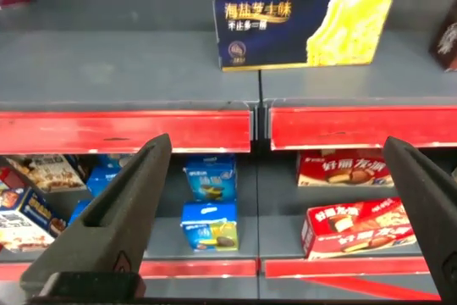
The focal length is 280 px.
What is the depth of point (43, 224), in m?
0.514
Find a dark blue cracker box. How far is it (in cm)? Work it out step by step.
Position in the image: (208, 217)
Opposite edges: (181, 226), (236, 226)
Apparent size = 236 - 181 = 55 px
Real size ≈ 9.5 cm
Depth = focal length * real size / apparent size = 280 * 9.5 / 55 = 48.4 cm
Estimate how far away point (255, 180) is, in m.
0.675
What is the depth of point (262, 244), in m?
0.576
